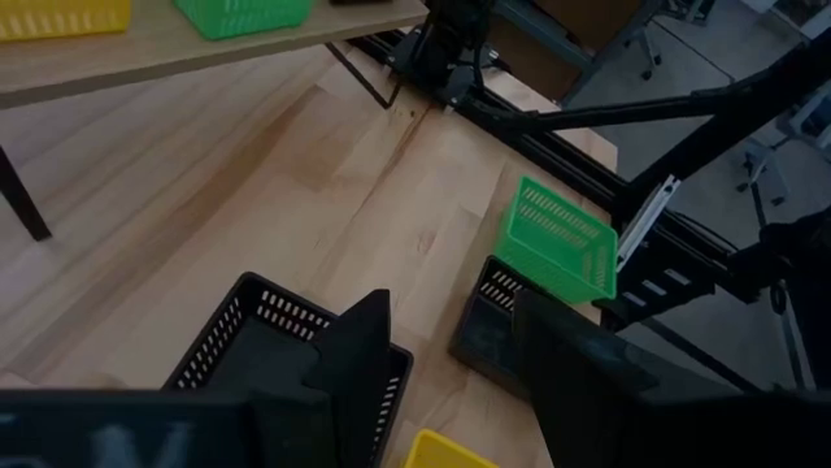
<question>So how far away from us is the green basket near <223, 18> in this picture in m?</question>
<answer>About 0.296m</answer>
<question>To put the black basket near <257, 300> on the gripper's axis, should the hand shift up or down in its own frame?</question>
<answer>Down</answer>
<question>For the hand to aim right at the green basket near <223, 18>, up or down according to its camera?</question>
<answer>Up</answer>
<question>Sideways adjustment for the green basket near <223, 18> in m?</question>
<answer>0.149m to the left</answer>
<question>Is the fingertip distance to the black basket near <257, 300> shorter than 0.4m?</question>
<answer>Yes</answer>
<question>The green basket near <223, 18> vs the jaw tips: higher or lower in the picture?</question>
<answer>Higher</answer>
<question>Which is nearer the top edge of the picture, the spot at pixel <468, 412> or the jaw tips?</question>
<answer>The jaw tips</answer>
